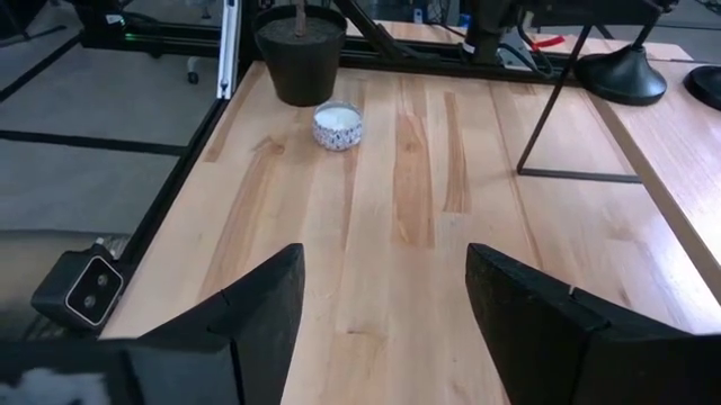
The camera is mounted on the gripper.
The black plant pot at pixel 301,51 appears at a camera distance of 0.433 m.
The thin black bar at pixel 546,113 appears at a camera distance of 0.374 m.
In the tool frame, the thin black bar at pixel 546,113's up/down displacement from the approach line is 0.009 m up.
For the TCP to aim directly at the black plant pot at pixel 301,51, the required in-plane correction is 0.079 m to the left and 0.070 m up.
